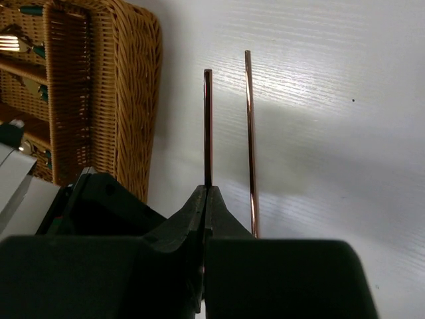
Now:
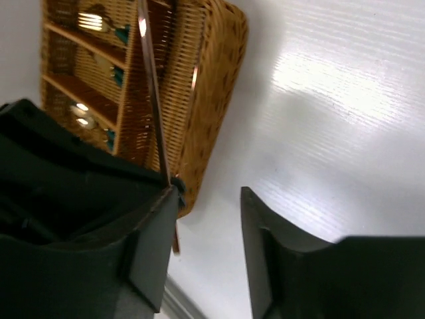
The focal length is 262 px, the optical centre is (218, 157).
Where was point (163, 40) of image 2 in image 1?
[85, 52]
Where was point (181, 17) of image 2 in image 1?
[97, 26]
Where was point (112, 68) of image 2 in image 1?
[39, 87]
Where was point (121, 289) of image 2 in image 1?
on the gripper
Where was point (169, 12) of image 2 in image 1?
[85, 22]
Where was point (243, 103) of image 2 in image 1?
[170, 100]
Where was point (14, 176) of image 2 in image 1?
out of view
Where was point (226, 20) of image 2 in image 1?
[134, 21]
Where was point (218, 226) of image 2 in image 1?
hidden
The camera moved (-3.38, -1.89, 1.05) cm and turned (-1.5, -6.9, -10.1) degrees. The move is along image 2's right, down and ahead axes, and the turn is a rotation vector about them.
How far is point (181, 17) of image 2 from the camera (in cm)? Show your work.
Match in image 1: (97, 26)
Lens distortion: small
With the camera's turn undone = (97, 26) rotated by (1.5, 6.9, 10.1) degrees = (156, 7)
Disparity in x = 156 - 181 = -25 px
Pixels from centre = 156 - 218 = -62 px
Depth = (focal length · move right - pixels from centre · move ahead) / disparity = (262 · (-3.38) - (-62) · 1.05) / (-25) = (-885.56 - (-65.1)) / (-25) = -820.46 / (-25) = 32.8 cm
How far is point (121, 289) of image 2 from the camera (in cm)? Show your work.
Match in image 1: it moves with the camera, so can't triangulate
Depth by eye ≈ 6.3 cm
